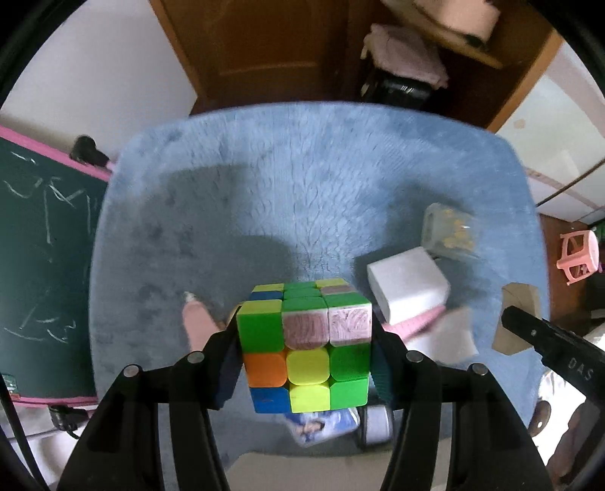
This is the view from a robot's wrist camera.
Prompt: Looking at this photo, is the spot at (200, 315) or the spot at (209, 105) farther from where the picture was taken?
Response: The spot at (209, 105) is the more distant one.

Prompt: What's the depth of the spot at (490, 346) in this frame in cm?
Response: That's 17.7cm.

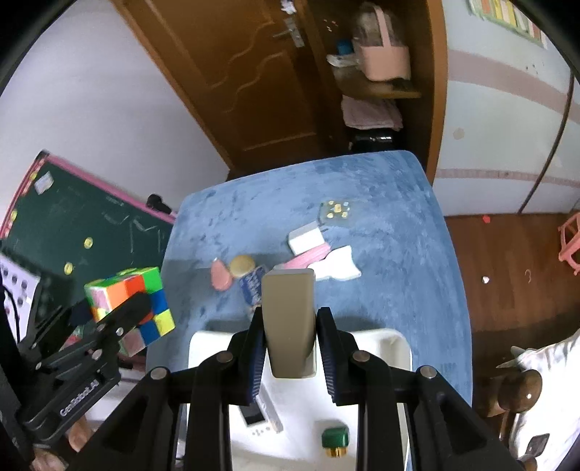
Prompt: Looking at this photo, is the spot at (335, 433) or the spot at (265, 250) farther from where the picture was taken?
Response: The spot at (265, 250) is the more distant one.

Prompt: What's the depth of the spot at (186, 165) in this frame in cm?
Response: That's 111.8cm.

